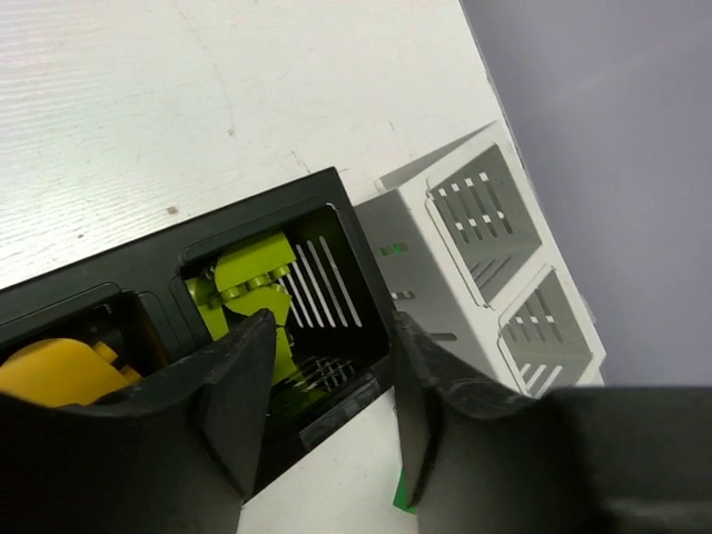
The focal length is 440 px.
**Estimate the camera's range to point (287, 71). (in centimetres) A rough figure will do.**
35 cm

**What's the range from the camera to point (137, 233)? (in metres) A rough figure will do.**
0.27 m

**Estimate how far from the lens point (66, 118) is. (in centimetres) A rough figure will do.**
26 cm

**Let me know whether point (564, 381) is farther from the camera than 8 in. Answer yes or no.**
yes

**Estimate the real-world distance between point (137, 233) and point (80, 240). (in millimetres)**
32 mm

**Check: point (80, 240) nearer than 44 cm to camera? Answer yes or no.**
yes

